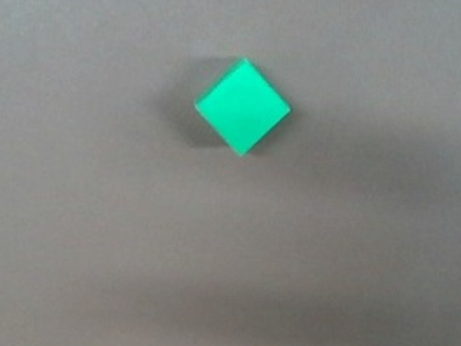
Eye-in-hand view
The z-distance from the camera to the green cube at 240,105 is 32.2 centimeters.
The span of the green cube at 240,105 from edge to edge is 3.5 centimeters.
